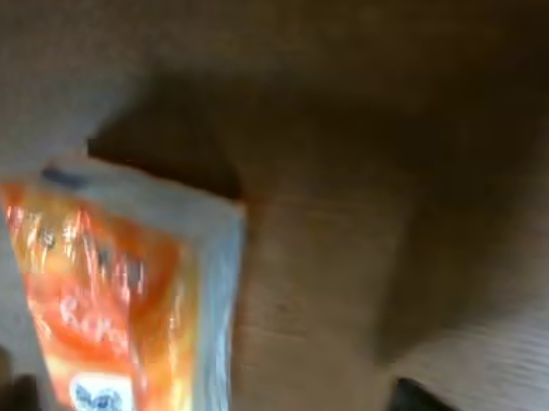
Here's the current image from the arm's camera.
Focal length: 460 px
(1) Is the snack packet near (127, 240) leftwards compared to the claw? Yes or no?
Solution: Yes.
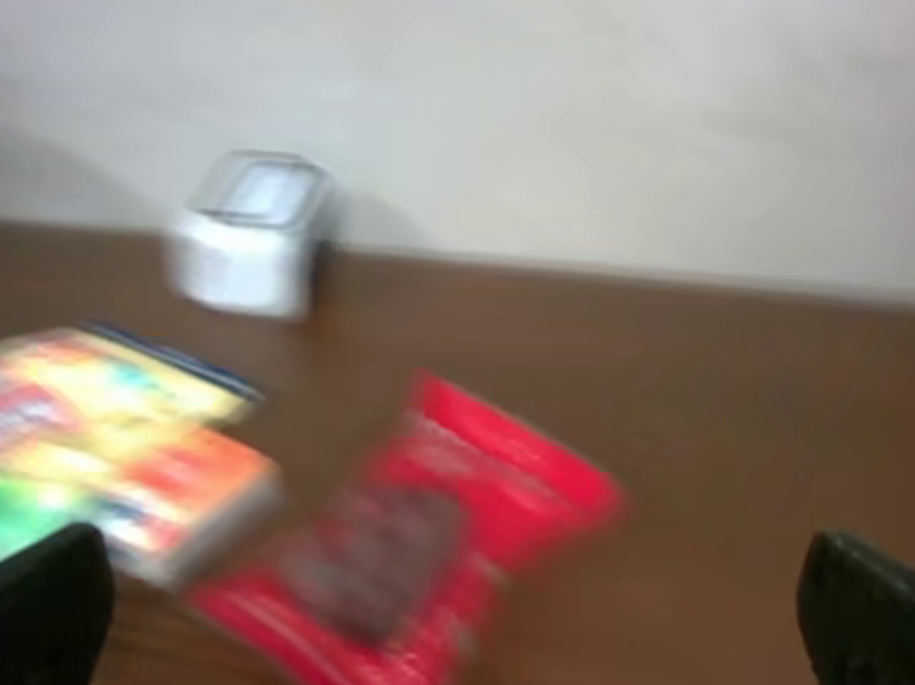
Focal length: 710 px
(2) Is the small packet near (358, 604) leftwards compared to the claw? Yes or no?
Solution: Yes.
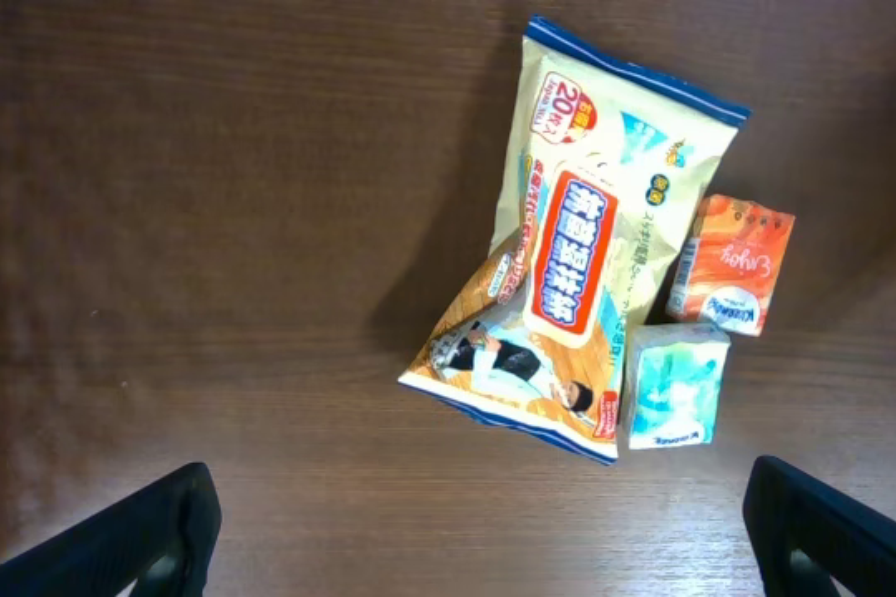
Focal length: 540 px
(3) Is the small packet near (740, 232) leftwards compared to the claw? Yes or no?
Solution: No.
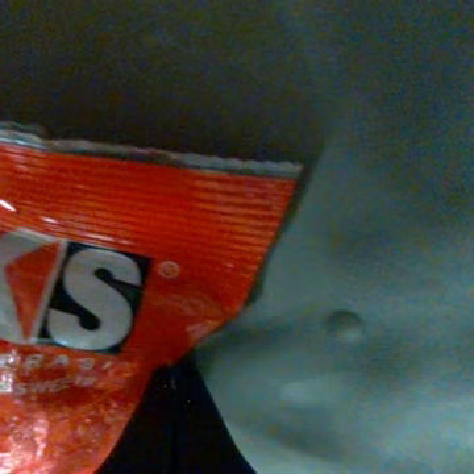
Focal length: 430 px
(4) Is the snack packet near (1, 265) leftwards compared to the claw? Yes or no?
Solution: Yes.
